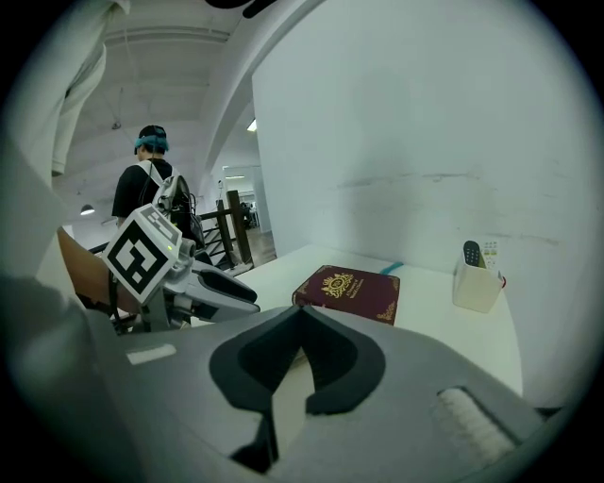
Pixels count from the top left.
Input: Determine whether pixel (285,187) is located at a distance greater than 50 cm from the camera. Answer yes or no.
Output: yes
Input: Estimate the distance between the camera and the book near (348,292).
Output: Roughly 29.0 cm.
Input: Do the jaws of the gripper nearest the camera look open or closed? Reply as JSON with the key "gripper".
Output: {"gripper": "closed"}
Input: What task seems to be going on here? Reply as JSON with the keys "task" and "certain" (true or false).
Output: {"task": "handling the items on the white table, possibly the dark red book", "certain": false}
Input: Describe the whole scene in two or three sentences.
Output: A fisheye view looks over a gripper toward a white table against a plain wall, with a dark red, gold-decorated book and a white holder containing a remote control on it. On the left is a second gripper-like device carrying a black-and-white marker cube. Behind it, a person in a dark top and cap with a backpack stands facing away near a railing.
